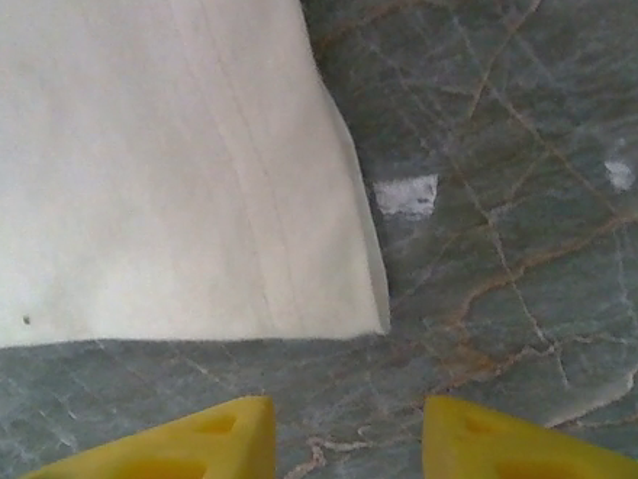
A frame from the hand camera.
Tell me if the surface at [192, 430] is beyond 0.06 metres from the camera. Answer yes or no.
yes
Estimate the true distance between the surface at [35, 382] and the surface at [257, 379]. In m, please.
The vector from the surface at [35, 382] to the surface at [257, 379] has a length of 0.058 metres.
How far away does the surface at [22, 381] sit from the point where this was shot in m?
The camera is separated from the surface at [22, 381] by 0.146 metres.
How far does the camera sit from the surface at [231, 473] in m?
The surface at [231, 473] lies at roughly 0.068 metres from the camera.
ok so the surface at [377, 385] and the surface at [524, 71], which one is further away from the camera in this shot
When the surface at [377, 385] and the surface at [524, 71] are compared by camera distance, the farther is the surface at [377, 385].
